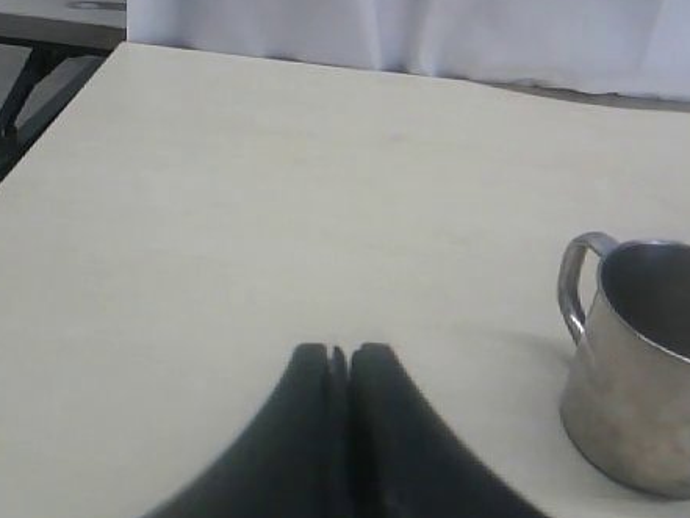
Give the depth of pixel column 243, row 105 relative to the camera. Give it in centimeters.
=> About 60.9 centimeters from the camera.
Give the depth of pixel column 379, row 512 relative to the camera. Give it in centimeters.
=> Its depth is about 7.3 centimeters.
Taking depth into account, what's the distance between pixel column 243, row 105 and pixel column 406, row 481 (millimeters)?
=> Somewhere around 557 millimeters.
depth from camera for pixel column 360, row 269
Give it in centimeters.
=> That's 44.7 centimeters.
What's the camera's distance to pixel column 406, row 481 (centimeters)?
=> 7.7 centimeters from the camera.
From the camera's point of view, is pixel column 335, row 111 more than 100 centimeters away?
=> Nope.
